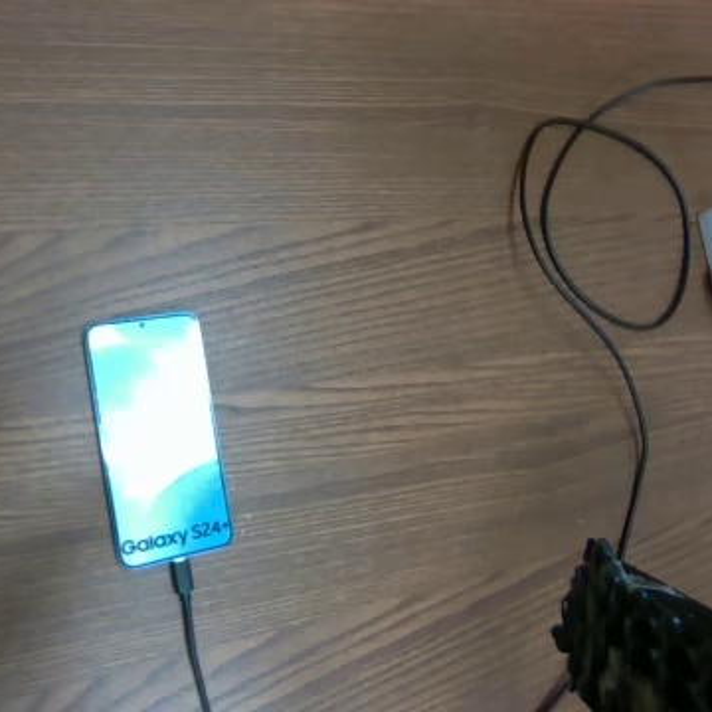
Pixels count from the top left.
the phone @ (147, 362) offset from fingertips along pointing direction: 12.1 inches.
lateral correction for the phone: Left.
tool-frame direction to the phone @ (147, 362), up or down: Down.
